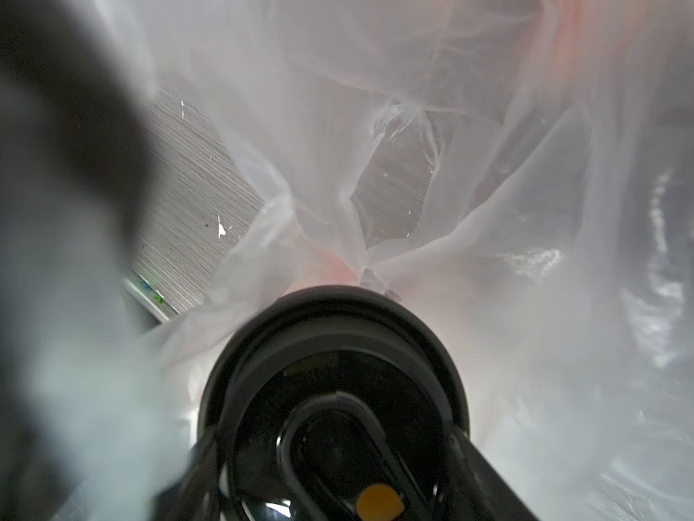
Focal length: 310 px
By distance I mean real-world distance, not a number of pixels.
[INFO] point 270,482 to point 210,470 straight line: 2.1 centimeters
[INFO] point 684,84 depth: 20.4 centimeters
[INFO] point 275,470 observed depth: 8.8 centimeters
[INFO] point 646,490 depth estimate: 21.5 centimeters
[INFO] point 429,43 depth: 24.6 centimeters
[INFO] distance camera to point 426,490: 6.7 centimeters
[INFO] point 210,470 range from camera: 7.4 centimeters
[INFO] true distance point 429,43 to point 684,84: 16.3 centimeters
